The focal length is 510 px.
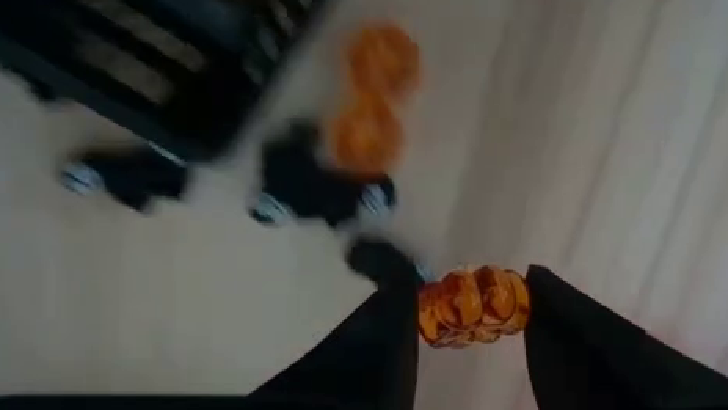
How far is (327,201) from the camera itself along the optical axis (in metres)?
0.169

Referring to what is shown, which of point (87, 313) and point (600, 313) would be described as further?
point (87, 313)

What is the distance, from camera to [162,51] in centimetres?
13.5

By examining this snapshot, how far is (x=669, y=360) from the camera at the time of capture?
62mm

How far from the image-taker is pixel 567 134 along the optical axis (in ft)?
0.562

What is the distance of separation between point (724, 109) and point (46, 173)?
0.752 ft

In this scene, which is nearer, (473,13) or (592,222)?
(473,13)

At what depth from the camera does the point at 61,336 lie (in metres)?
0.190

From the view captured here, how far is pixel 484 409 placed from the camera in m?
0.217

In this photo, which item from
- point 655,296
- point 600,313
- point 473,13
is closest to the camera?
point 600,313

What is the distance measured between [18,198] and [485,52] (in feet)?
0.504

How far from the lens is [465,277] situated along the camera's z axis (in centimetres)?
9.6

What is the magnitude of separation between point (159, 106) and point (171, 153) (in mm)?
12

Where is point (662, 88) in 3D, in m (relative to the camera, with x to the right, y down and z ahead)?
(0.104, -0.041, 0.167)

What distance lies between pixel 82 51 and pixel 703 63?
0.607 feet

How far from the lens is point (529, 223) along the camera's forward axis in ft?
0.603

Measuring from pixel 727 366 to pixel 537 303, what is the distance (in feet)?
0.653

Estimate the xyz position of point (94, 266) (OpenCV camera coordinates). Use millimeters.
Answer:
(-89, 20, 180)

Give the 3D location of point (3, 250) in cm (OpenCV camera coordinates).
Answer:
(-11.5, 1.5, 17.6)

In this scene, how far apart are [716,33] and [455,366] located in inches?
6.16

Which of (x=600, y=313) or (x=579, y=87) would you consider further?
(x=579, y=87)

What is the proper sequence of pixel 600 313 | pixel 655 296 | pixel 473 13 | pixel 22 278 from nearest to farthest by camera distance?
pixel 600 313 < pixel 473 13 < pixel 22 278 < pixel 655 296

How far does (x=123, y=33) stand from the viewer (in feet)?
0.427
